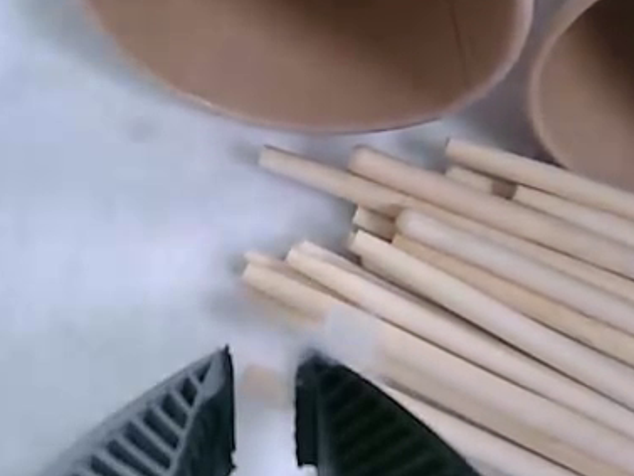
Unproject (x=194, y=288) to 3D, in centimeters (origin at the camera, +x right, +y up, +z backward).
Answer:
(-2.4, -1.0, -14.8)

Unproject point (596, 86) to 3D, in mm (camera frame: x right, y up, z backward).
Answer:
(56, 31, -157)

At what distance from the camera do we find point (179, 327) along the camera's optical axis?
0.479 ft

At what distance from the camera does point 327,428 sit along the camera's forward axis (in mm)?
112

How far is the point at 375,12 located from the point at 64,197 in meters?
0.07

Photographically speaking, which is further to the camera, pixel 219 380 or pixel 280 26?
pixel 280 26

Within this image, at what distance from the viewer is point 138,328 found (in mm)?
145

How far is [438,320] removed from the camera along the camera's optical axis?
138mm

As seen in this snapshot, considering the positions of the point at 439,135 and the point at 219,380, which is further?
the point at 439,135

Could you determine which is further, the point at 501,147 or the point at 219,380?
the point at 501,147

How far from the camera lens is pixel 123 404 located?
14.1cm

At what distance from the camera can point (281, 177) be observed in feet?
0.51

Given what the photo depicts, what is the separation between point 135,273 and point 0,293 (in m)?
0.03

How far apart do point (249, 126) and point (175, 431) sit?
0.07 meters

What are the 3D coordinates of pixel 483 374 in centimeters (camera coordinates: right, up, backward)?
(3.0, -2.4, -13.9)

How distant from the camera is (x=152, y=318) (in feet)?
0.48

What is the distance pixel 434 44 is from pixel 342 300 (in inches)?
2.03

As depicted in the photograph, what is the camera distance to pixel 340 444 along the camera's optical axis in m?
0.11

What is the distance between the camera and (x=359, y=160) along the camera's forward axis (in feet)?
0.47
